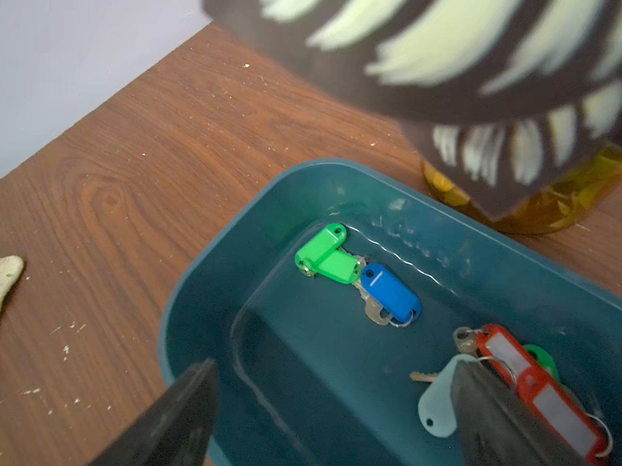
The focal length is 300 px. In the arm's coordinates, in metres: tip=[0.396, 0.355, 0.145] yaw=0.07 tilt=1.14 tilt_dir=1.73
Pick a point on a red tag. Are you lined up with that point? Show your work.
Red tag: pixel (538, 388)
Where the gripper would land if lowered straight down: (357, 421)
Offset right in the image ~ 0.105 m
Offset up in the image ~ 0.013 m
Image right, in the arm's axes = (cos(yaw), sin(yaw)) = (cos(0.07), sin(0.07)) = (0.998, 0.070)
Image up, in the arm's axes = (-sin(yaw), cos(yaw)) = (-0.070, 0.998)
Move = offset right * image right + offset up * image up = 0.105 * (0.998, 0.070) + 0.013 * (-0.070, 0.998) = (0.104, 0.020) m
Target = tip + move = (0.396, 0.355) + (0.104, 0.020) = (0.500, 0.375) m
Length of the move = sqrt(0.104**2 + 0.020**2) = 0.106 m
Lined up (within 0.02 m)? 0.106 >= 0.02, so no
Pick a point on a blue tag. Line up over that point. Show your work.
Blue tag: pixel (381, 283)
Where the gripper would land if lowered straight down: (357, 421)
Offset right in the image ~ 0.025 m
Offset up in the image ~ 0.077 m
Image right, in the arm's axes = (cos(yaw), sin(yaw)) = (cos(0.07), sin(0.07)) = (0.998, 0.070)
Image up, in the arm's axes = (-sin(yaw), cos(yaw)) = (-0.070, 0.998)
Move = offset right * image right + offset up * image up = 0.025 * (0.998, 0.070) + 0.077 * (-0.070, 0.998) = (0.020, 0.079) m
Target = tip + move = (0.396, 0.355) + (0.020, 0.079) = (0.416, 0.434) m
Length of the move = sqrt(0.020**2 + 0.079**2) = 0.081 m
Lined up to begin with (within 0.02 m)? 0.081 >= 0.02, so no
